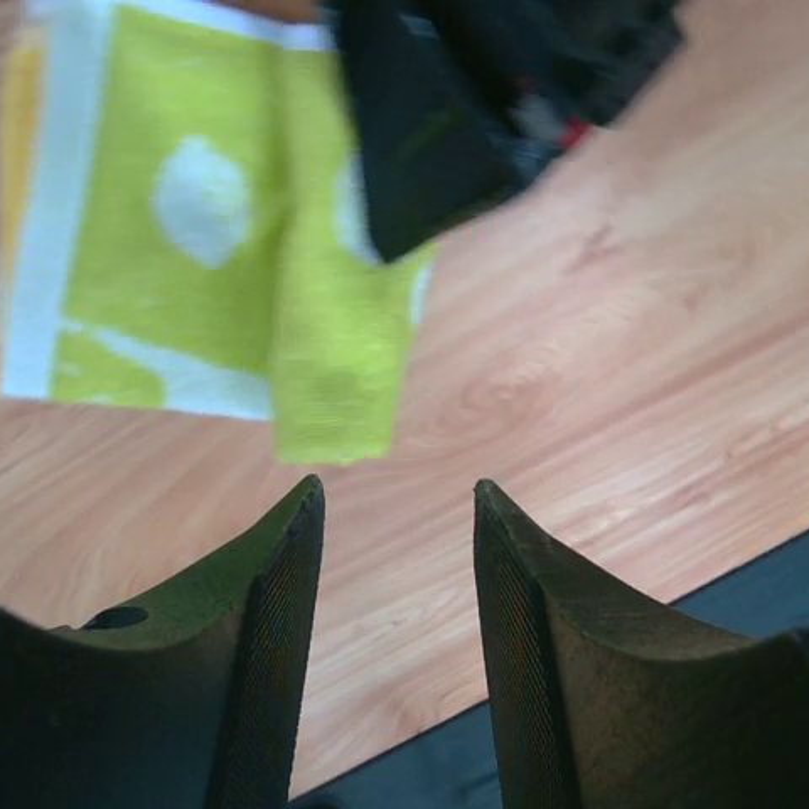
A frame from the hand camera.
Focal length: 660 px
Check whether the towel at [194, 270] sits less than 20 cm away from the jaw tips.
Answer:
yes
